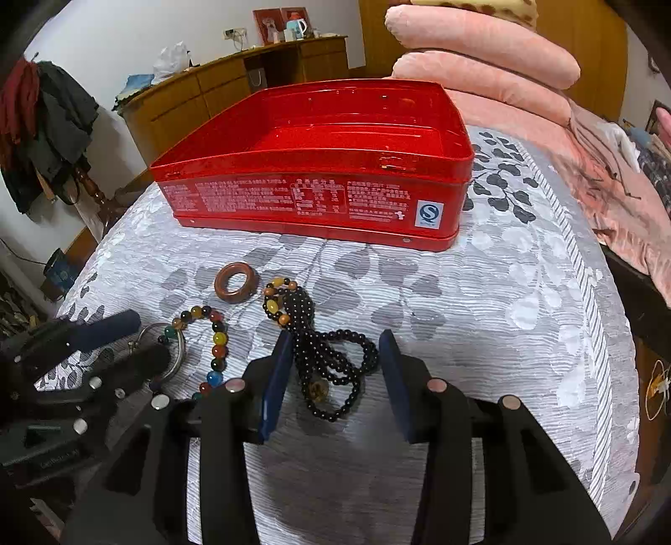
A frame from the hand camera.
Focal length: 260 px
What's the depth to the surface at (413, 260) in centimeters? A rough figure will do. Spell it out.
sixteen centimetres

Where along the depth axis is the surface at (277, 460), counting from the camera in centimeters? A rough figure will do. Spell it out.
ten centimetres

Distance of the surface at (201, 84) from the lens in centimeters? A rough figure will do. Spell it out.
one hundred seven centimetres

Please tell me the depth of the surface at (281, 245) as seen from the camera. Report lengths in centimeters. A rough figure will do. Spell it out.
eighteen centimetres

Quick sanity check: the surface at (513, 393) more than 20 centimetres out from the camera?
no

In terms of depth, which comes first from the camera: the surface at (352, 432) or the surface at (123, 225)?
the surface at (352, 432)

